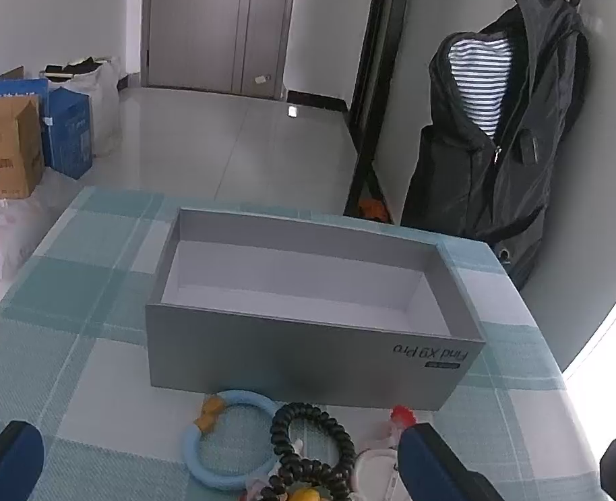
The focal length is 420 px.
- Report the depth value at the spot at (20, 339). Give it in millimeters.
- 211 millimeters
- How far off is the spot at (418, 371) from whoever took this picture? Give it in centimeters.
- 22.0 centimeters
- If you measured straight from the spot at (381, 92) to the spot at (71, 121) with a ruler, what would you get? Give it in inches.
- 35.6 inches
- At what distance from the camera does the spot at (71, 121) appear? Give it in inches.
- 43.0 inches
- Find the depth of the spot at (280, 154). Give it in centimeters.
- 169.2 centimeters
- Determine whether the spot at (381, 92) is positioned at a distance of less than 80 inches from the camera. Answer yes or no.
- yes
